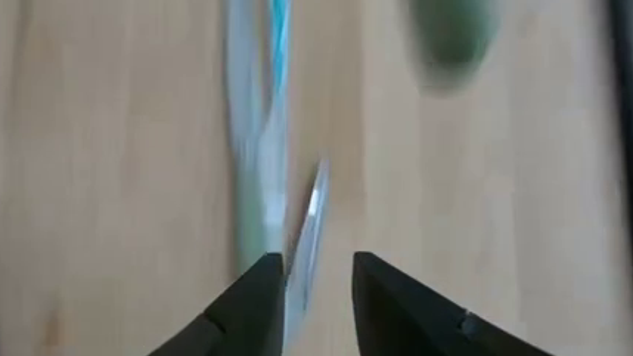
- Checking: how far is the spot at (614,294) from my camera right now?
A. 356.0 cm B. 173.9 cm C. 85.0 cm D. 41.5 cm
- D
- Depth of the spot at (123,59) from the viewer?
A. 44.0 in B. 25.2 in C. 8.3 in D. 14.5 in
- C
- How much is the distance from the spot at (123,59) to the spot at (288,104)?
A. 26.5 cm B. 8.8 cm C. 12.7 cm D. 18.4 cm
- B
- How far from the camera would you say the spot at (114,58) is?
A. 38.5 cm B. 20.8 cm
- B
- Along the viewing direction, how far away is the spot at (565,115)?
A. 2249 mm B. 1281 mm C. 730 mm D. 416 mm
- D
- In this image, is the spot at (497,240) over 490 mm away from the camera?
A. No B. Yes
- A
